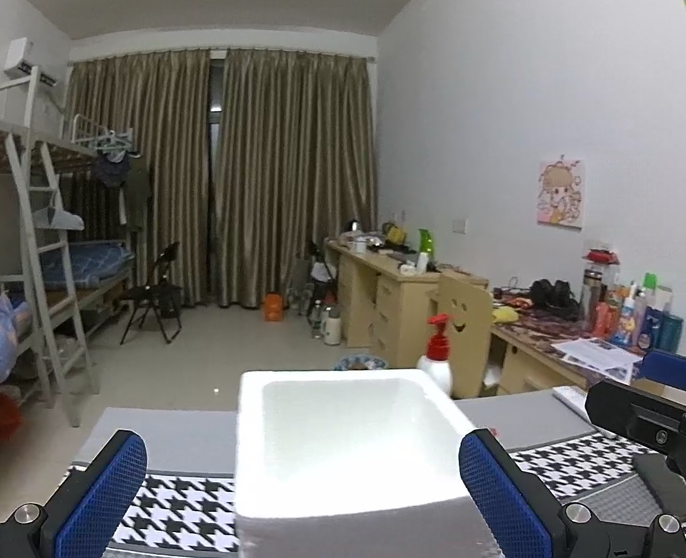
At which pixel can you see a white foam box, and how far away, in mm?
(348,509), 172 mm

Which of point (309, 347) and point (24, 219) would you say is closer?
point (24, 219)

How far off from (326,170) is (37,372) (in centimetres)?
316.3

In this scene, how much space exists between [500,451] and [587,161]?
5.602ft

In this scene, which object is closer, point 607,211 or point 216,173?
point 607,211

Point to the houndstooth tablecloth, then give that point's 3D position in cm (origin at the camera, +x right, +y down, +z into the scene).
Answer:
(176, 509), at (-17.4, 24.4, 32.2)

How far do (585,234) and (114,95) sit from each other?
4123mm

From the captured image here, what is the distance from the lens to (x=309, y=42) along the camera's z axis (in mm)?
3536

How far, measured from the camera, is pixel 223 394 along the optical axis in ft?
6.624

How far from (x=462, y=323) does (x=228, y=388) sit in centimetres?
143.8

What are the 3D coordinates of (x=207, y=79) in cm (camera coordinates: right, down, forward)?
(-131.8, -208.8, 334.3)

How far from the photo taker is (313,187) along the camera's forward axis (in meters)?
3.814

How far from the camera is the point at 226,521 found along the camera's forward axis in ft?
1.044

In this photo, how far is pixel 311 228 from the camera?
3884mm

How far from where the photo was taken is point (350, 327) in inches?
112.10

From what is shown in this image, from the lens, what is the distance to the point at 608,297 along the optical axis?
117.5 cm

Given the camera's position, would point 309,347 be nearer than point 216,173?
Yes

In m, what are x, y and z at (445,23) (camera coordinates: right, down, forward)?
(0.824, -1.955, 2.339)

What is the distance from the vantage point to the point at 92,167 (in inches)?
94.91
